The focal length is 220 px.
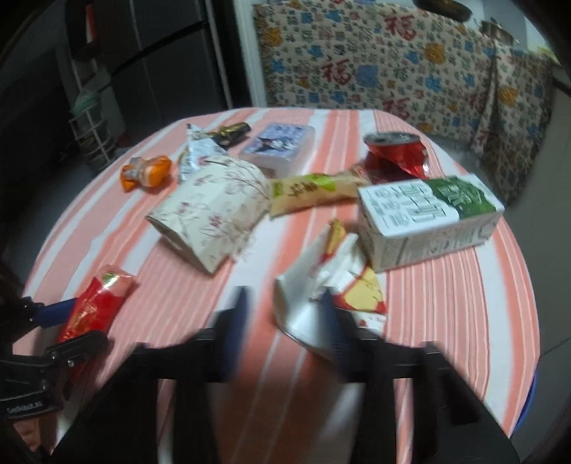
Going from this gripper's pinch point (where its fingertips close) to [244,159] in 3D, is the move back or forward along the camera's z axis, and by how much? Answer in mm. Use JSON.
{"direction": "forward", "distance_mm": 64}

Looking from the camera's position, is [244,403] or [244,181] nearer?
[244,403]

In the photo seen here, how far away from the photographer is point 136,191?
0.235 meters

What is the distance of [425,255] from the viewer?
124mm

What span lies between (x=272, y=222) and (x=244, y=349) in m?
0.095

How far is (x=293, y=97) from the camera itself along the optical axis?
2.540 feet

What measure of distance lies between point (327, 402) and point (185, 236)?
123 mm

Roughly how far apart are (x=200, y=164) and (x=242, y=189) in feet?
0.231

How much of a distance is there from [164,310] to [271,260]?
0.271 ft

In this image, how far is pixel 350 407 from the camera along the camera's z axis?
0.265 ft

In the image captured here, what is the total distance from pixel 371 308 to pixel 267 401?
0.254ft

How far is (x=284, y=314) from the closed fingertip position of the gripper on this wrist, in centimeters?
2.2

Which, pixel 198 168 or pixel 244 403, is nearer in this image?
pixel 244 403

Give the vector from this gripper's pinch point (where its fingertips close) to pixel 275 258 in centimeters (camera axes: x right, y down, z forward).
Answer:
(-0.6, -2.1, 1.7)

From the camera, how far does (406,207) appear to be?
11.6 cm

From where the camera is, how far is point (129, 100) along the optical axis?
861mm

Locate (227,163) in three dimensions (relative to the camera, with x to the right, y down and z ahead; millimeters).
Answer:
(-42, -55, 158)

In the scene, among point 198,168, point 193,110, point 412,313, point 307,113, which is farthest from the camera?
point 193,110

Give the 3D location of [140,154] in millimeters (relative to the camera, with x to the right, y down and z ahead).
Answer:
(-261, -148, 321)

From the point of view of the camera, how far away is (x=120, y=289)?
13.0 centimetres

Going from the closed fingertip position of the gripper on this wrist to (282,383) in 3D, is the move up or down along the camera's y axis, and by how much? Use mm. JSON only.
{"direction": "down", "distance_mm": 40}

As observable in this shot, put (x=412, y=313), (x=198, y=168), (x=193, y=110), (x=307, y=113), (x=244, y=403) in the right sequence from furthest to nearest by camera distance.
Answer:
(x=193, y=110)
(x=307, y=113)
(x=198, y=168)
(x=412, y=313)
(x=244, y=403)

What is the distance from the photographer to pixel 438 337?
9.5cm

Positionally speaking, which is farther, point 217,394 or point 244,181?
point 244,181

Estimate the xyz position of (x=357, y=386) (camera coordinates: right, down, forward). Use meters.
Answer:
(0.038, 0.077, 0.087)

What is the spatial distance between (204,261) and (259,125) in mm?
254

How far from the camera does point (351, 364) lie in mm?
69
